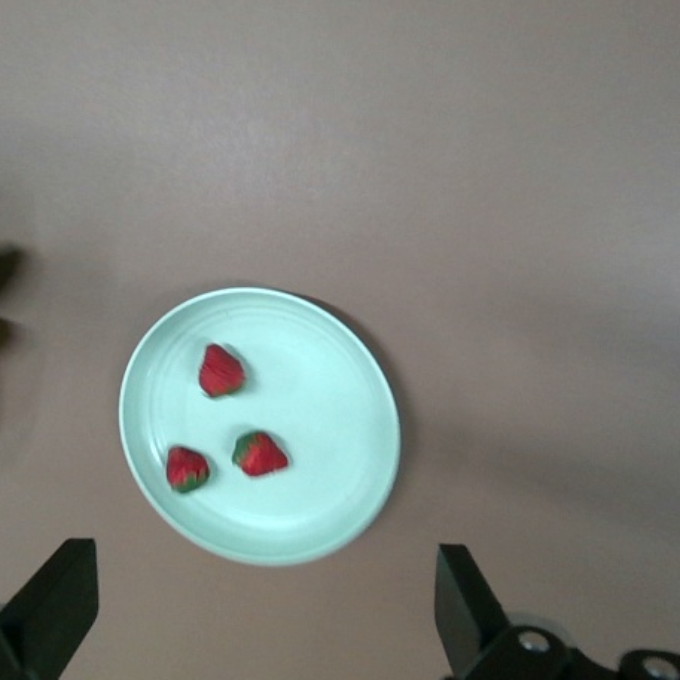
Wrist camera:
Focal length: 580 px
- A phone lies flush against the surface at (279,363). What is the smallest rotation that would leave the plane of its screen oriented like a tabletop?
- 2 degrees
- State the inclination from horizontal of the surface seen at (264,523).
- 23 degrees
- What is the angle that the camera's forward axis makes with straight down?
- 14 degrees
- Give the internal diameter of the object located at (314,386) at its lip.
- 18.9 cm
